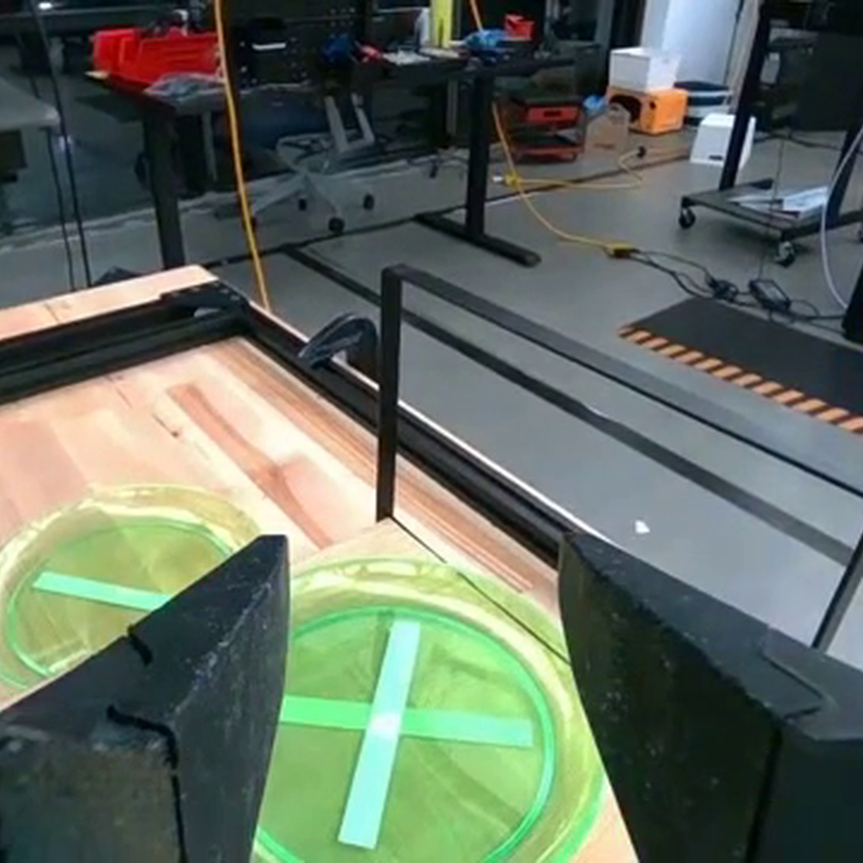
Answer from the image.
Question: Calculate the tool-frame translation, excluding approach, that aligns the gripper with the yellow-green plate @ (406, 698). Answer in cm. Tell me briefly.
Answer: Shift 0.8 centimetres right and 14.9 centimetres down.

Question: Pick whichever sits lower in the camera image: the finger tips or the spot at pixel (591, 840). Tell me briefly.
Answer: In the camera image, the spot at pixel (591, 840) appears lower than the finger tips.

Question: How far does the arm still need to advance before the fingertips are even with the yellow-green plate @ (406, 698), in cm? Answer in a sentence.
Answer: The along-axis distance from the fingertips to the yellow-green plate @ (406, 698) works out to 15.4 centimetres.

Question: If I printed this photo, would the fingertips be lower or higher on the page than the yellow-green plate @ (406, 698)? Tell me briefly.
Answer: In the photo, the fingertips appear higher than the yellow-green plate @ (406, 698).

